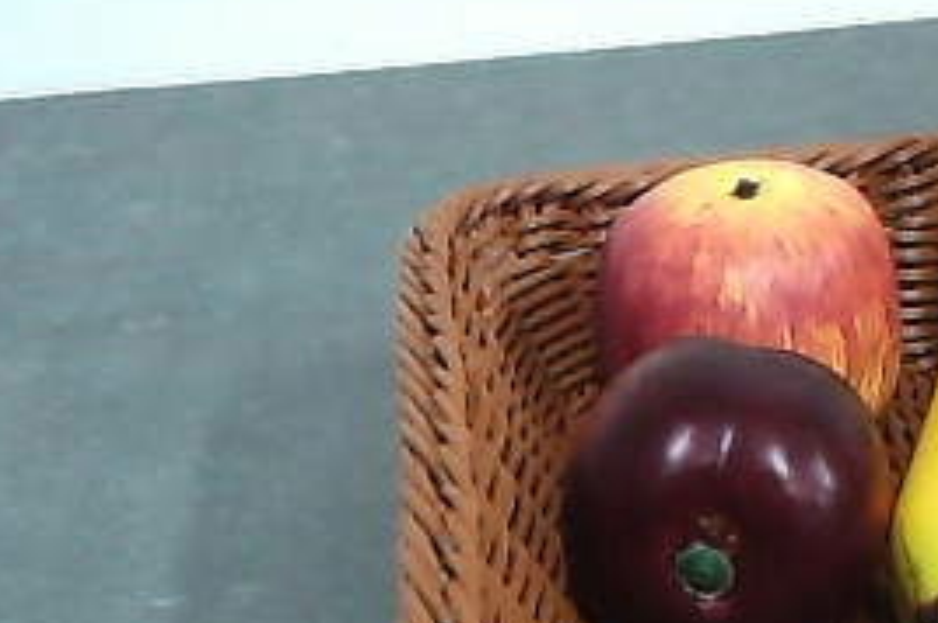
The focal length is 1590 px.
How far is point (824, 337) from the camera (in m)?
0.338
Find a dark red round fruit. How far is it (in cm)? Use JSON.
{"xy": [729, 505], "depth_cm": 28.9}
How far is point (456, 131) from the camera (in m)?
0.635
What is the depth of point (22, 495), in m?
0.412
